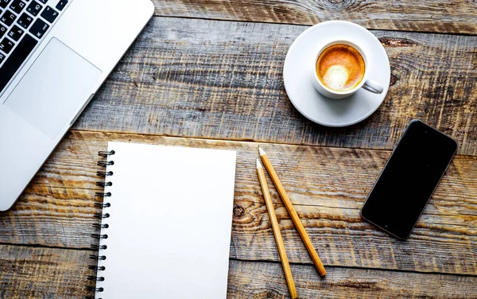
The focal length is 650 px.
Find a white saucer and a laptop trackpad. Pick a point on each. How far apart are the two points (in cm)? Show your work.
White saucer: pixel (306, 66), depth ≈ 79.7 cm
Laptop trackpad: pixel (53, 88), depth ≈ 78.5 cm
Difference across the image ≈ 30.7 cm
Depth difference = 79.7 - 78.5 = 1.2 cm
Total distance = √(difference across the image² + depth difference²) = √(30.7² + 1.2²) = 30.7 cm
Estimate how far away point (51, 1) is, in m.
0.781
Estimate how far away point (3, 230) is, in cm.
81.0
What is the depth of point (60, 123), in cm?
79.3
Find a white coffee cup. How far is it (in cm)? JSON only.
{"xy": [348, 92], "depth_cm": 76.0}
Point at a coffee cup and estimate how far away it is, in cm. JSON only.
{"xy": [342, 70], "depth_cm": 78.0}
